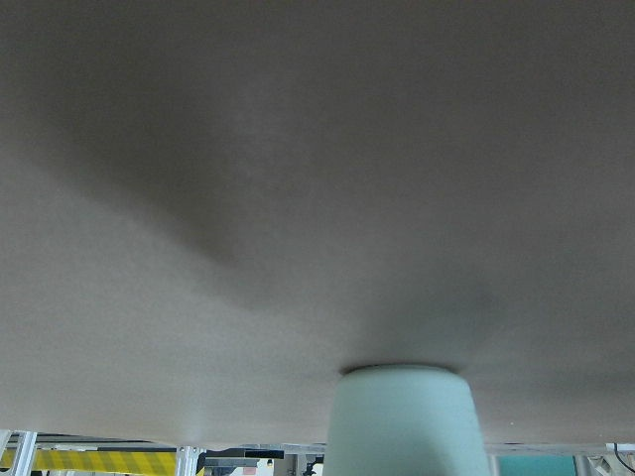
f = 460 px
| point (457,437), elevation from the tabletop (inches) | 1 |
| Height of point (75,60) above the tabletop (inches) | 0 |
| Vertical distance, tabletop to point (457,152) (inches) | 0 |
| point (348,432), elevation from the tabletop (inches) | 1 |
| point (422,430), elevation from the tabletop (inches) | 1 |
